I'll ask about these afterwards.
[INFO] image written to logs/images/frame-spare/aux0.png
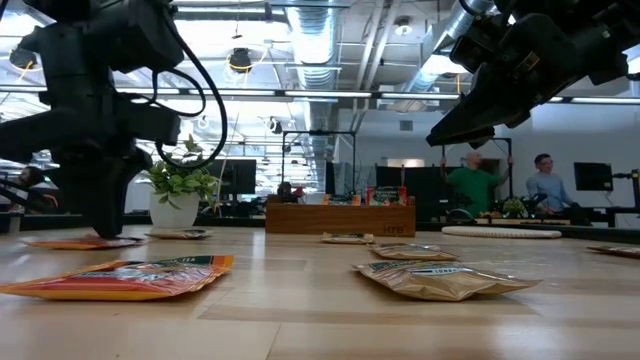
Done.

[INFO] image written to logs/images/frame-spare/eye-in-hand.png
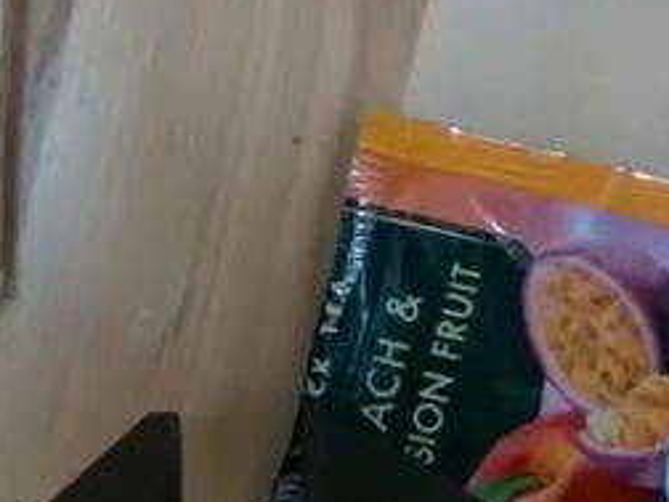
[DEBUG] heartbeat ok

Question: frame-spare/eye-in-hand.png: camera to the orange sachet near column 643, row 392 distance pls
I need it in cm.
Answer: 11.4 cm

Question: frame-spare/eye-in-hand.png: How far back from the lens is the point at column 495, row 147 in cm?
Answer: 11.2 cm

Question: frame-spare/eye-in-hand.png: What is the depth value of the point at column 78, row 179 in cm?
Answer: 10.8 cm

